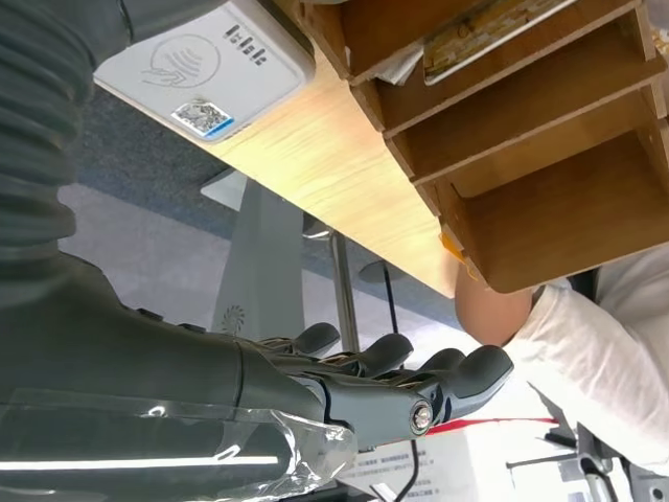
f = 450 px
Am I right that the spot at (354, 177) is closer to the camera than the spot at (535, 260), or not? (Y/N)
N
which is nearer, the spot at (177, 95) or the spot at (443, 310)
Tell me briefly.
It's the spot at (177, 95).
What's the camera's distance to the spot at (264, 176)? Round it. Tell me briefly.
14 inches, roughly.
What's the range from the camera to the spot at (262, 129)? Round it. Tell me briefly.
Its depth is about 12 inches.
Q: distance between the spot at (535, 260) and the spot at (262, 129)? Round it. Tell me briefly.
Approximately 8 inches.
